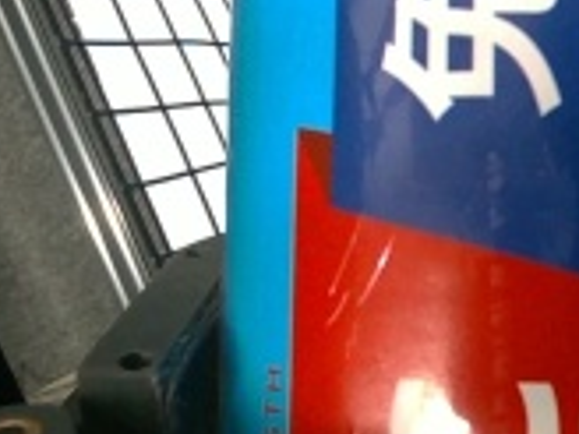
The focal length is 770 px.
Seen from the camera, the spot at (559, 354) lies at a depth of 5.4 centimetres.
